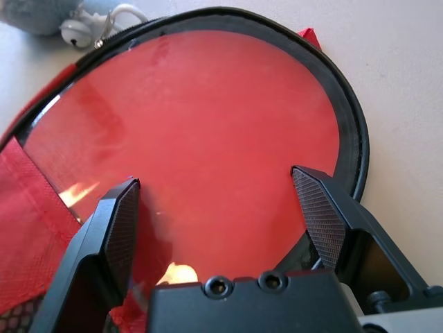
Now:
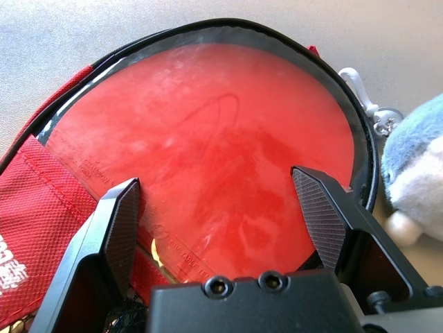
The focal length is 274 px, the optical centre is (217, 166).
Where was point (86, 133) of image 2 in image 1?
[62, 137]
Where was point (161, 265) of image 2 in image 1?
hidden
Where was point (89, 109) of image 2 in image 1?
[66, 112]
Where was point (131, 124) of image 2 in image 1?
[105, 127]
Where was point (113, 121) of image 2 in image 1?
[89, 123]
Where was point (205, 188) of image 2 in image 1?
[174, 195]
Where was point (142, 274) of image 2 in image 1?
hidden
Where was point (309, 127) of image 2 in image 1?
[290, 129]
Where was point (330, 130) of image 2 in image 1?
[314, 132]
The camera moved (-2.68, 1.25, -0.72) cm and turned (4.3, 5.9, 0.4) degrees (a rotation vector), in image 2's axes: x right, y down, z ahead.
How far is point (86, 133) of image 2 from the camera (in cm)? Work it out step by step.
In image 1: (62, 137)
Lens distortion: small
With the camera's turn undone = (62, 137) rotated by (-4.3, -5.9, -0.4) degrees = (23, 158)
Disparity in x = 23 - 86 = -63 px
Pixels from centre = 23 - 217 = -194 px
Depth = (focal length * move right - pixels from centre * move ahead) / disparity = (274 * (-2.68) - (-194) * (-0.72)) / (-63) = (-734.32 - 139.68) / (-63) = -874 / (-63) = 13.9 cm
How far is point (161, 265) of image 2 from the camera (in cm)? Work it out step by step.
In image 1: hidden, so can't triangulate
Depth by eye ~ 11.1 cm
